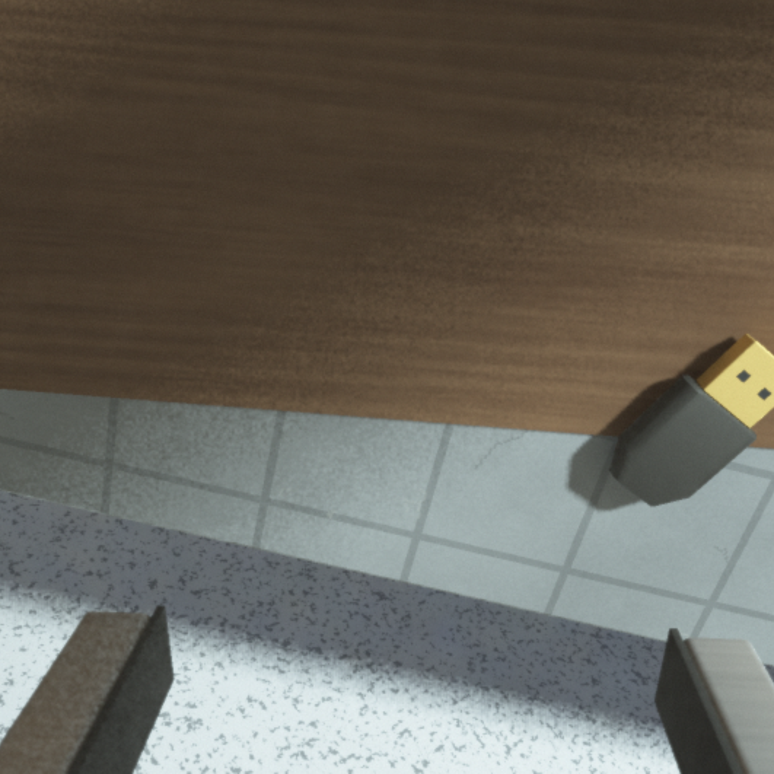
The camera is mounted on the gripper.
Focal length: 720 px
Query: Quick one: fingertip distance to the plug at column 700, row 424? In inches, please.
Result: 2.7 inches
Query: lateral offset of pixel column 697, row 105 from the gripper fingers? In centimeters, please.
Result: 4.3 centimeters to the right
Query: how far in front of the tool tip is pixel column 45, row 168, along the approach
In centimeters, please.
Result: 5.5 centimeters
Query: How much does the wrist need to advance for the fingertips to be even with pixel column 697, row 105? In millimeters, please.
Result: 54 millimeters
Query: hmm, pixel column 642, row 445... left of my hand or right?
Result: right
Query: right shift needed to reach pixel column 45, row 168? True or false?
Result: false
